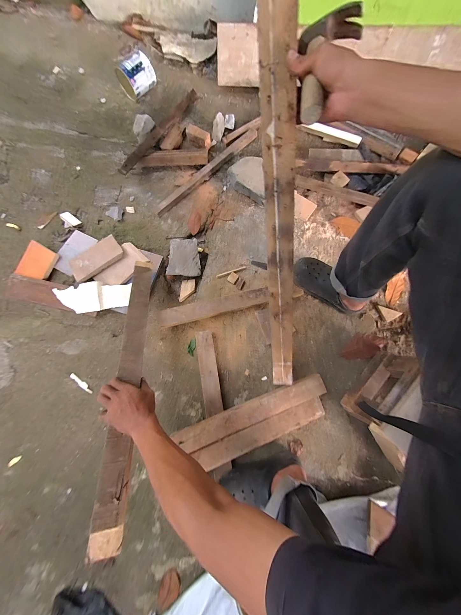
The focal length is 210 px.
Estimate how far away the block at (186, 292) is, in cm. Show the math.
Opposite edges: (185, 279), (182, 302)
Physical span: about 8.9 cm
Span in the image = sqrt((185 - 182)^2 + (302 - 279)^2) = 23 px
Depth = focal length * physical span / span in the image = 210 * 8.9 / 23 = 81.3 cm
